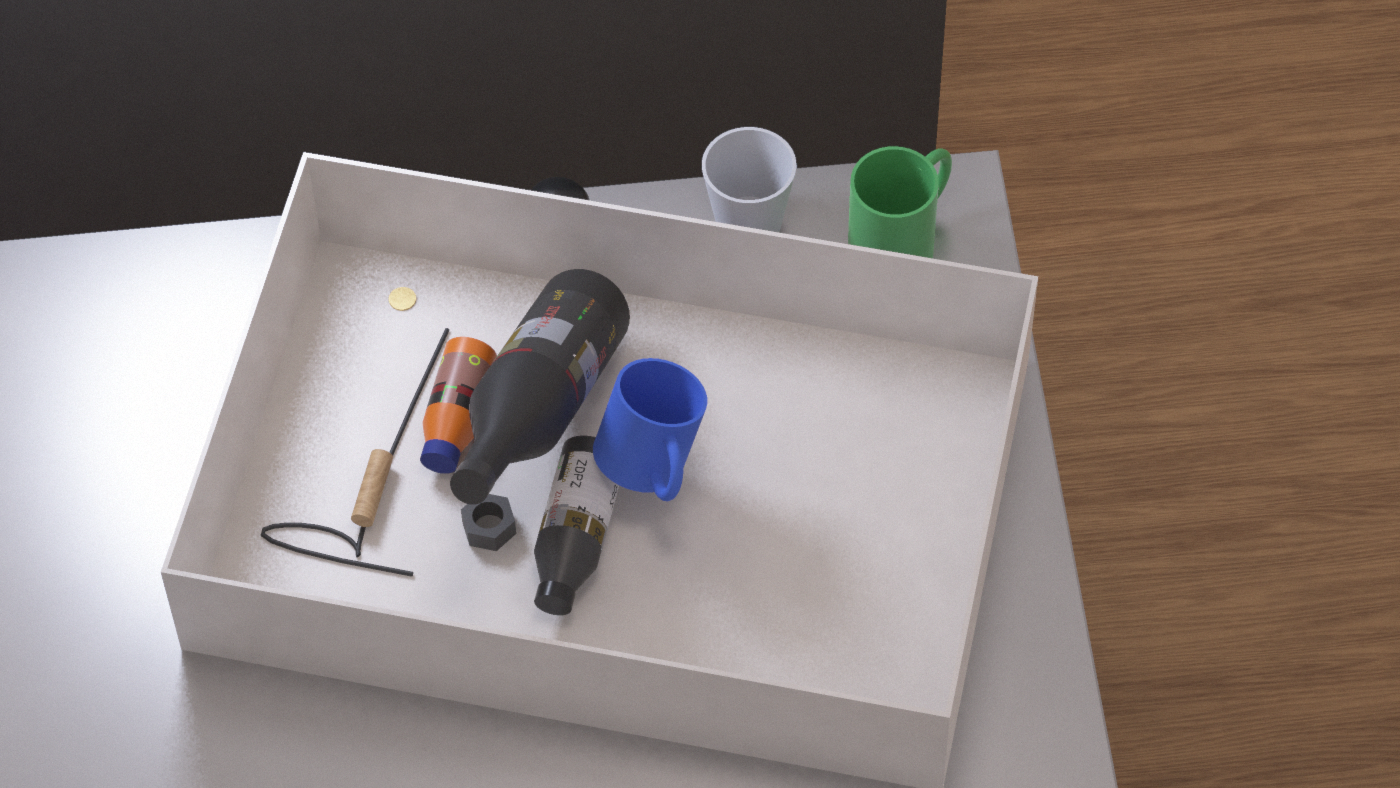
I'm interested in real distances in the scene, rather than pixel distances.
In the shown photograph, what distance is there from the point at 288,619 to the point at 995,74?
4.763 ft

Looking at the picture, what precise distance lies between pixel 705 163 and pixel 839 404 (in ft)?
0.75

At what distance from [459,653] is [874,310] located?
0.47 m

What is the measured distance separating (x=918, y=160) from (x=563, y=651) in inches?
21.35

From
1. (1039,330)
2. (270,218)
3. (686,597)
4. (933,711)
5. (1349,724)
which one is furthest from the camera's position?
(1039,330)

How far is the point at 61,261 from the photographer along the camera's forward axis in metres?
3.02

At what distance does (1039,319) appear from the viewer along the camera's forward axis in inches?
148.23

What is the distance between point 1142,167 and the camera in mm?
3870

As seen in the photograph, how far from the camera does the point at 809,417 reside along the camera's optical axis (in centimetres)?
292.7

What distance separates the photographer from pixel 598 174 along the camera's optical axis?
3577 millimetres

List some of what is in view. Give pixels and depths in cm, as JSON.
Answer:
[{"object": "cup", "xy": [749, 177], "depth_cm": 303.0}]

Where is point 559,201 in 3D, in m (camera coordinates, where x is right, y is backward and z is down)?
(-0.112, -2.905, -0.154)

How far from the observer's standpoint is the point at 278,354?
9.674 feet

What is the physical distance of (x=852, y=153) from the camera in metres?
3.59

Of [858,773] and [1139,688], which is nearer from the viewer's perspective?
[858,773]

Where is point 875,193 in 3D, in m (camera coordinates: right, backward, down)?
(0.145, -3.001, -0.166)

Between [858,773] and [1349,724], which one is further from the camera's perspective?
[1349,724]

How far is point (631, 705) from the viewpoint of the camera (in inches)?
107.75
